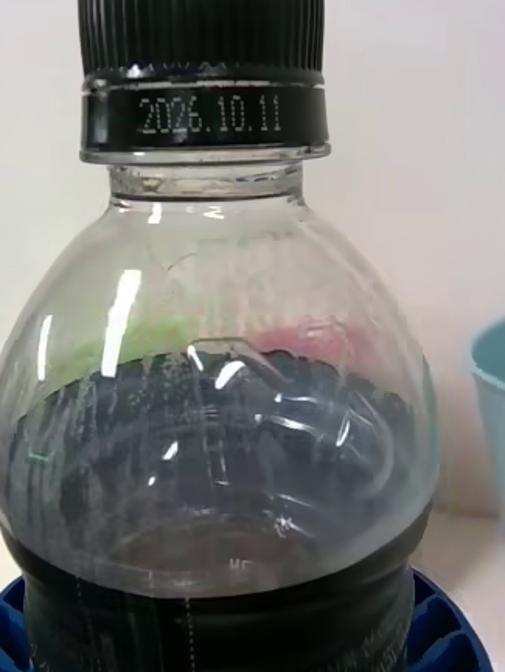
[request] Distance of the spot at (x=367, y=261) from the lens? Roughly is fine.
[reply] 54 cm.
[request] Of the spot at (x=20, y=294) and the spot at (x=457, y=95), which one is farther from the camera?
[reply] I think the spot at (x=20, y=294).
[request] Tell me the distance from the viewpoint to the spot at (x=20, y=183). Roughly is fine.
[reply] About 78 cm.
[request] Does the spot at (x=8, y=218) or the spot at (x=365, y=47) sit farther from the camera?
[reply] the spot at (x=8, y=218)
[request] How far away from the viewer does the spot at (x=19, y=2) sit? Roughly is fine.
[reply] I'd estimate 66 cm.
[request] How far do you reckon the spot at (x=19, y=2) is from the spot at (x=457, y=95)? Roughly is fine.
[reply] I get 48 cm.
